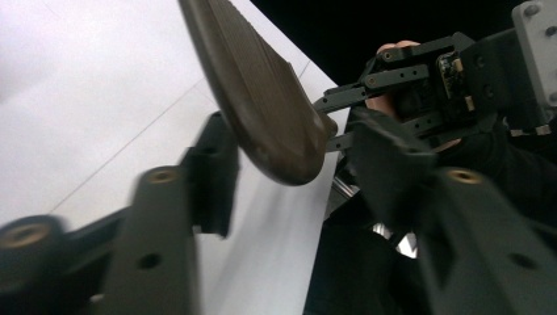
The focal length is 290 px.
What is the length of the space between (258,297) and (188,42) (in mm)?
272

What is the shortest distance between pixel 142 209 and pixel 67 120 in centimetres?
18.1

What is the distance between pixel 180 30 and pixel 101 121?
158mm

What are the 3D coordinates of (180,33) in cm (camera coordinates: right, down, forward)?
(-11.0, -14.0, 31.9)

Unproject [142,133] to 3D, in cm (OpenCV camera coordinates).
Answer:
(-11.2, -2.0, 23.3)

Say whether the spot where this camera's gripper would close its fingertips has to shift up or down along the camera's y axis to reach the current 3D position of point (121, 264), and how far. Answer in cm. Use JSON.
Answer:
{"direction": "down", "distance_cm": 2.5}

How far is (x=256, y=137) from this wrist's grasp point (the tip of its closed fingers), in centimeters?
3.1

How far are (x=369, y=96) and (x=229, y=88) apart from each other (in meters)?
0.162

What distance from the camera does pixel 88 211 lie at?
0.602ft

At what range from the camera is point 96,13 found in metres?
0.260

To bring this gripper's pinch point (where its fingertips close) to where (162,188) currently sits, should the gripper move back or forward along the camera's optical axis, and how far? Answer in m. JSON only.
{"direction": "back", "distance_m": 0.031}

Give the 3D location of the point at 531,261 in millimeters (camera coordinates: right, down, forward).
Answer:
(47, 19, 53)

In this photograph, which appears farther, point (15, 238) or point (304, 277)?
point (304, 277)

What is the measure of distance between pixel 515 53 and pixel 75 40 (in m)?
0.316

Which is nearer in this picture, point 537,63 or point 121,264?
point 121,264

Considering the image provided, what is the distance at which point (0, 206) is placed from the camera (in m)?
0.158

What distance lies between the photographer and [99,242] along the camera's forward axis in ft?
0.235

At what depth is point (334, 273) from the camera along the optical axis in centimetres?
29.5

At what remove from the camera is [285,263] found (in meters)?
0.263

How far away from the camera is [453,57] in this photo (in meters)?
0.199

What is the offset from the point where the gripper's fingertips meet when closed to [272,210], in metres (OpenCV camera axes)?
(-0.011, 0.057, 0.176)

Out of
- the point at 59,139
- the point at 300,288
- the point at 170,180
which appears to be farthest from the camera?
the point at 300,288

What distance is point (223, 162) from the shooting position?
87mm

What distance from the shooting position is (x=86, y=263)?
0.066m

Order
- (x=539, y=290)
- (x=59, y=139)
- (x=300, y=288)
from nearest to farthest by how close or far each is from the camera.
1. (x=539, y=290)
2. (x=59, y=139)
3. (x=300, y=288)

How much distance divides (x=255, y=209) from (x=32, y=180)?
16.5 cm
